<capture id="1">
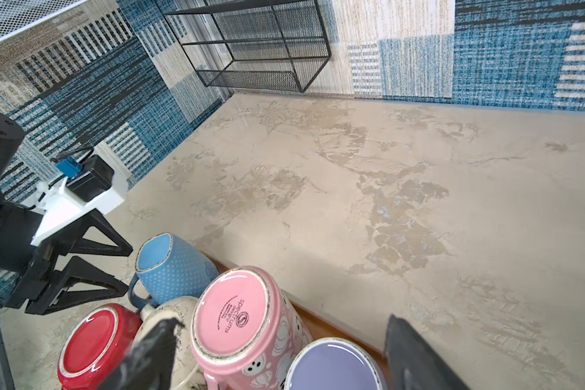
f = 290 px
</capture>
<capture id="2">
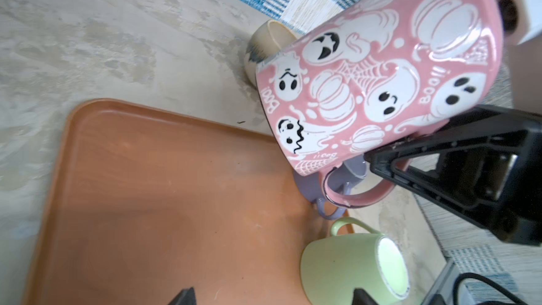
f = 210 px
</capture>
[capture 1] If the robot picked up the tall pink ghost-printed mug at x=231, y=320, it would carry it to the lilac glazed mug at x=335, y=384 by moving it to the right in the frame.
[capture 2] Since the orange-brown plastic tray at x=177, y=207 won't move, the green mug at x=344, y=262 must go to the left in the image to meet it.
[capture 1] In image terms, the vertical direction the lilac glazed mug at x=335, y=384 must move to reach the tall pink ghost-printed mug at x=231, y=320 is up.
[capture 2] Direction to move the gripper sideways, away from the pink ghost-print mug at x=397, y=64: left.
